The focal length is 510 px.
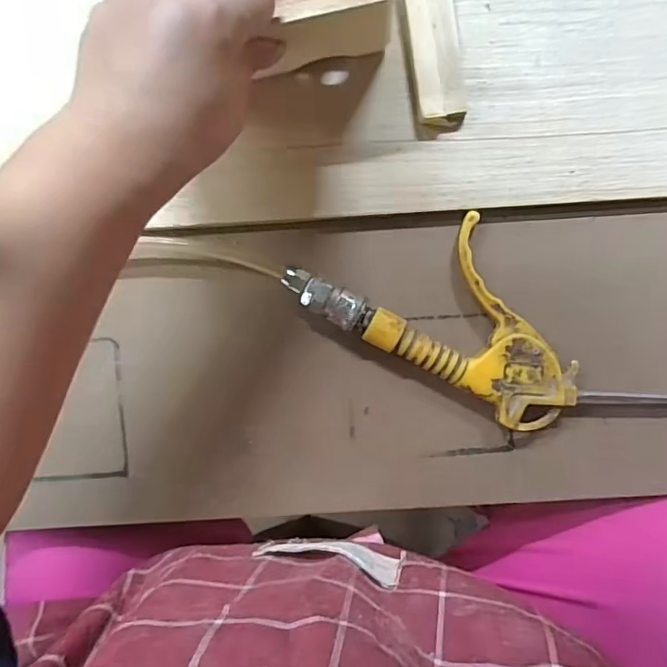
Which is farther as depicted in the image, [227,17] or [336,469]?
[336,469]

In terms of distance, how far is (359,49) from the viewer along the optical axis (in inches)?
10.85

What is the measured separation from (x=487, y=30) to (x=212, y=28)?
0.546ft

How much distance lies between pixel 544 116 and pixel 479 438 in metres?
0.192

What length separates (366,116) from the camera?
28.9 cm

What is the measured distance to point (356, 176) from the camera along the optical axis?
0.959ft

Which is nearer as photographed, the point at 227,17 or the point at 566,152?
the point at 227,17

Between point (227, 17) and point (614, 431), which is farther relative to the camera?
point (614, 431)

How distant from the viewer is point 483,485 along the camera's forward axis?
307 mm

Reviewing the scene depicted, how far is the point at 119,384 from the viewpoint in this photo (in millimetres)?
321

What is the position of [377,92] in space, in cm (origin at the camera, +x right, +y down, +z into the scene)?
(2.6, -13.9, 28.6)

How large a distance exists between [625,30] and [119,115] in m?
0.276

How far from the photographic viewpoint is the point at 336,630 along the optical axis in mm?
153

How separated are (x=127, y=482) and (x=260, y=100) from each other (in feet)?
0.795

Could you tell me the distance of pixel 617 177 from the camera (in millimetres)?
282

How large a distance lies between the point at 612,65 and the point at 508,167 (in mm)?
84

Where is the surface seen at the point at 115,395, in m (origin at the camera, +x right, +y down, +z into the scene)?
(-0.132, 0.037, 0.321)

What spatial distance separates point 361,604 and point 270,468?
0.485ft

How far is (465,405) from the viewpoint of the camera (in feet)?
1.005

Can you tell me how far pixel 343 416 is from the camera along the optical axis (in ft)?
1.025

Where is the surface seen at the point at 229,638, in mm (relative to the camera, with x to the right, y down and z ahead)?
(-30, 89, 154)
